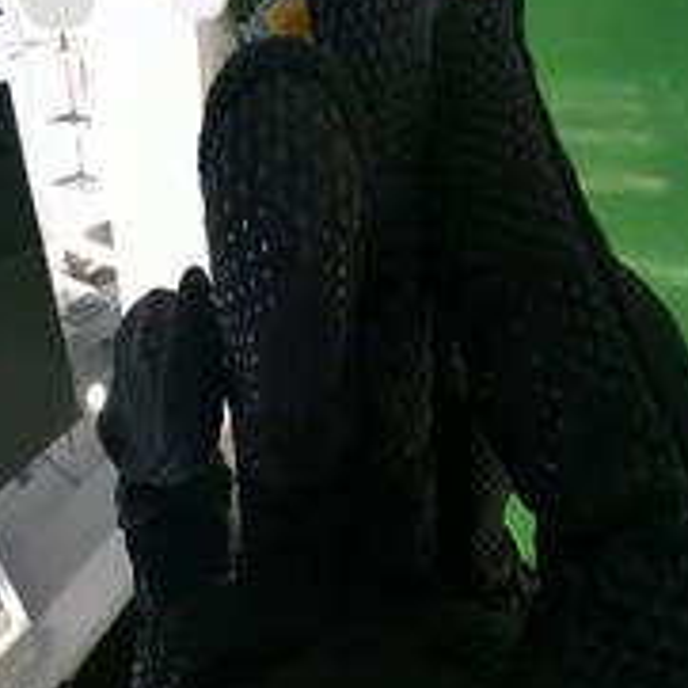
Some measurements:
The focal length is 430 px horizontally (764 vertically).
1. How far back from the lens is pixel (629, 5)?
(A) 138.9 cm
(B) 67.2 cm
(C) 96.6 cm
C
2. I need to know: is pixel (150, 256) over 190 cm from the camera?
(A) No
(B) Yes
B
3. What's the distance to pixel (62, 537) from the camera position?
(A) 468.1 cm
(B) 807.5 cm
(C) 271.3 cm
C
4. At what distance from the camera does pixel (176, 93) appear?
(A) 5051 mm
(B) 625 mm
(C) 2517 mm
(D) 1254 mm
C
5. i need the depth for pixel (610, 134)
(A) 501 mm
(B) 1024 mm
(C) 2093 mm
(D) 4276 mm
B
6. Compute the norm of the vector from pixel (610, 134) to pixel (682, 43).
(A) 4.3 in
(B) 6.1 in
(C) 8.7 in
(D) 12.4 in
B
